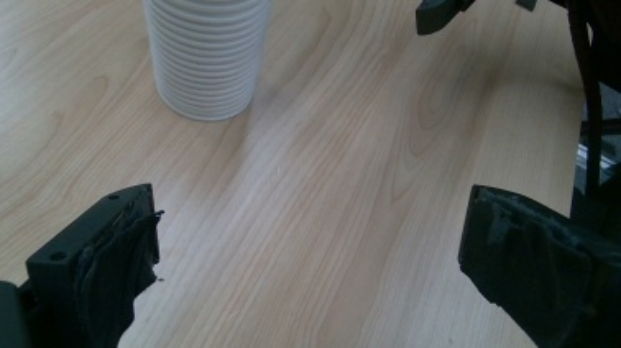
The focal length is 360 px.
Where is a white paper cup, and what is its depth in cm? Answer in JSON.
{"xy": [206, 32], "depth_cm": 18.6}
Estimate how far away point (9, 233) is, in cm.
19.7
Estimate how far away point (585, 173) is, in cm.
32.4
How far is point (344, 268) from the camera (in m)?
0.220
